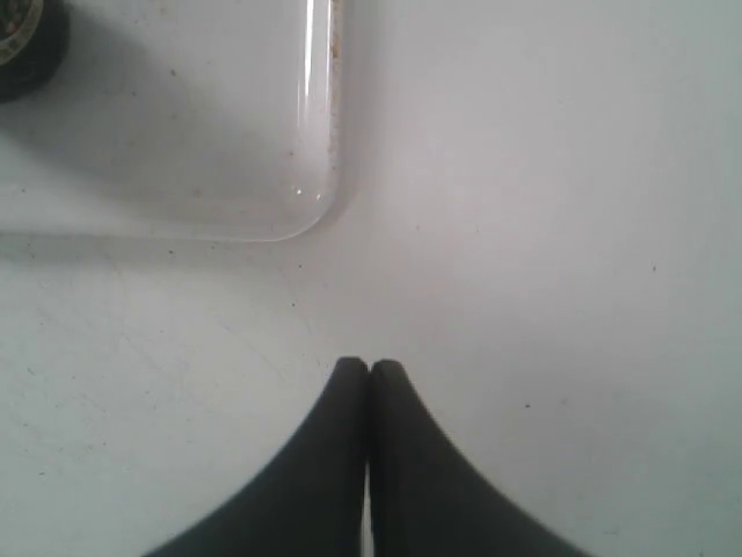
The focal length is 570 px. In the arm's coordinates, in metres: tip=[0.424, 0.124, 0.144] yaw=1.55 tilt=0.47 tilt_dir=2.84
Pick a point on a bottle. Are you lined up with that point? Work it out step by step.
Bottle: at (35, 26)
Spot straight below the gripper: (318, 352)
Error right in the picture: about -0.109 m
Error up in the picture: about 0.121 m
Picture right, in the arm's axes = (cos(yaw), sin(yaw)) = (cos(1.55), sin(1.55)) = (0.021, 1.000)
Picture up, in the arm's axes = (-sin(yaw), cos(yaw)) = (-1.000, 0.021)
Move = error right * picture right + error up * picture up = -0.109 * (0.021, 1.000) + 0.121 * (-1.000, 0.021) = (-0.123, -0.106) m
New position = tip + move = (0.424, 0.124) + (-0.123, -0.106) = (0.301, 0.018) m
Distance to move = sqrt((-0.123)^2 + (-0.106)^2) = 0.162 m
Lined up (within 0.02 m)? 0.162 >= 0.02, so no
